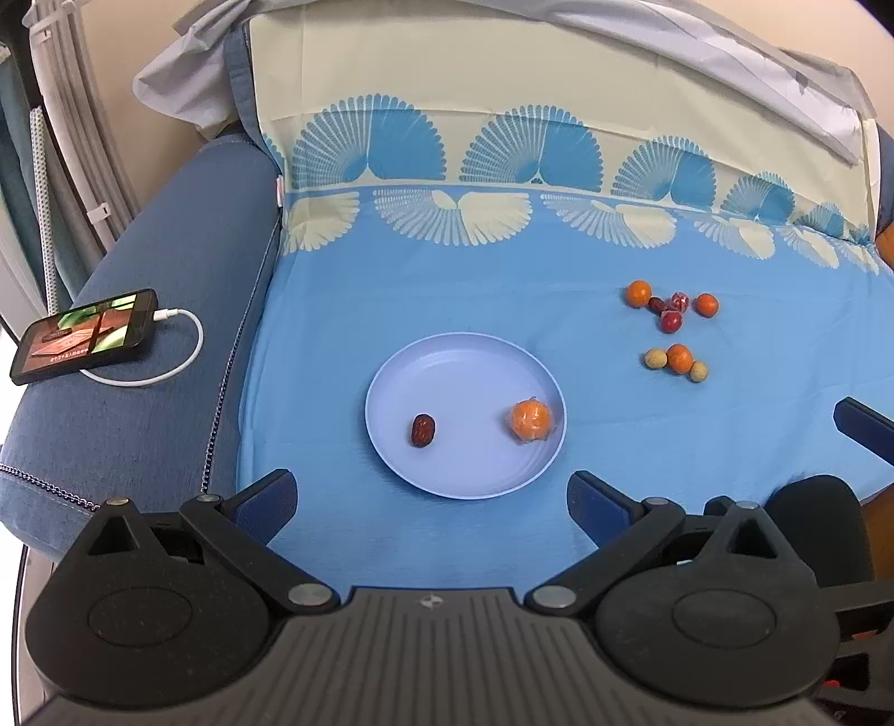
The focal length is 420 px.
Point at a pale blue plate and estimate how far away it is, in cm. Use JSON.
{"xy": [463, 363], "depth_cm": 46.6}
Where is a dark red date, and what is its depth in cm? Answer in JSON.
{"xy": [422, 430], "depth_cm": 39.7}
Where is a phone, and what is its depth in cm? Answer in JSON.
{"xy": [84, 334], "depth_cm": 26.7}
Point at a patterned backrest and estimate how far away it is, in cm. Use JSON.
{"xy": [503, 156], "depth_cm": 66.6}
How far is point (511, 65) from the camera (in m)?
0.554
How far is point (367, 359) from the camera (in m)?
0.482
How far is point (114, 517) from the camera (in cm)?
7.3
